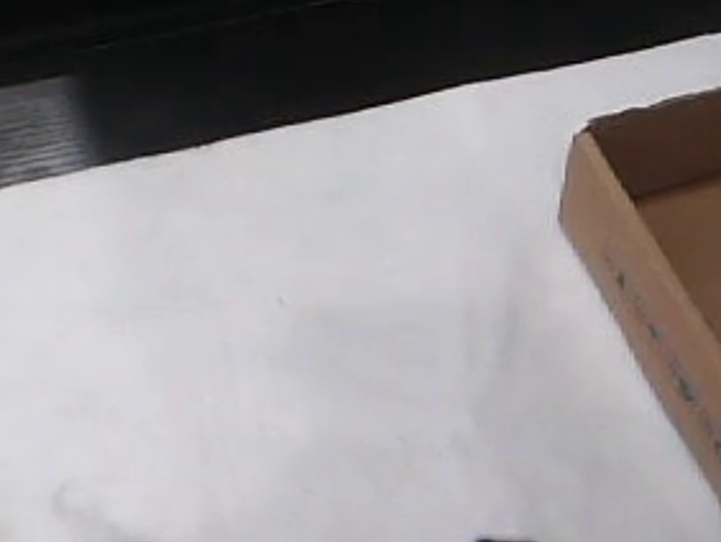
- 3D dist the point at 400,374 to the point at 134,19: 22.4 centimeters
- camera-to-point at 134,19 distance: 56.3 centimeters
- the point at 213,338 depth estimate: 45.2 centimeters
- estimated depth of the point at 200,1: 56.7 centimeters
- the point at 586,499 depth from viewpoint: 41.4 centimeters
